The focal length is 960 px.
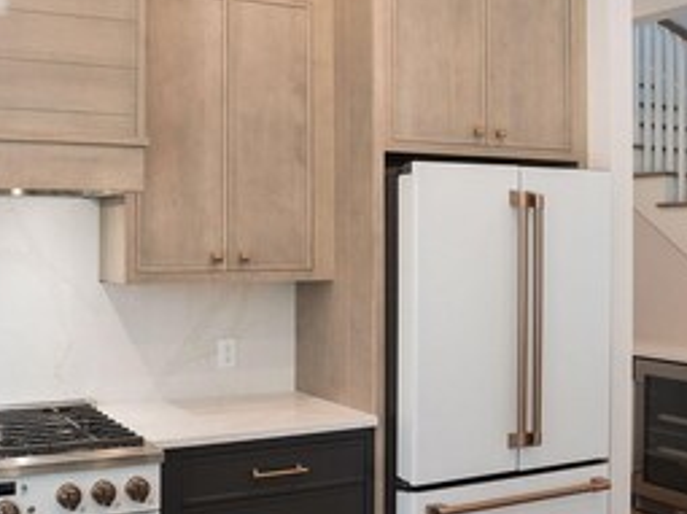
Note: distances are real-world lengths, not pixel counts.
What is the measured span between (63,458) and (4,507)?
0.60ft

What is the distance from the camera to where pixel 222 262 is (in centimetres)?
303

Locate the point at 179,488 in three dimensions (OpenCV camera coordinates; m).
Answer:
(-0.46, 0.64, 2.63)

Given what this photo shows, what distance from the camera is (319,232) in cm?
320

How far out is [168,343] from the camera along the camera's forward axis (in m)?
3.25

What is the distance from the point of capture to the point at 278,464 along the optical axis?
9.25 feet

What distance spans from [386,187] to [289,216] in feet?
1.13

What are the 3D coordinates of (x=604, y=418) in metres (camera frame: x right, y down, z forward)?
(0.86, 0.54, 3.35)

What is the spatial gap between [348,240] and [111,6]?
1.06 metres

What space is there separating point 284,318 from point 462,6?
1.24 m

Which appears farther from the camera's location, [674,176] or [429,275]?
[674,176]

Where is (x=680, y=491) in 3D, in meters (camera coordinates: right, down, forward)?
(1.78, 1.25, 5.44)

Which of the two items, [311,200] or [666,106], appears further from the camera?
[666,106]

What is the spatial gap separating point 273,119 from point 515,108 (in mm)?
836

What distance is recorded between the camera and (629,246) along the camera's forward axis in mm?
3429

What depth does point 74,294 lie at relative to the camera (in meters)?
3.06

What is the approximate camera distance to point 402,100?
10.1 ft

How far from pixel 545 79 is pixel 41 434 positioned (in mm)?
2051

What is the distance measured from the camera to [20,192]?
2627mm

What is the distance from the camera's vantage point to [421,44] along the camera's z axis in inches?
122

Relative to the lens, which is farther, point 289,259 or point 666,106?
point 666,106
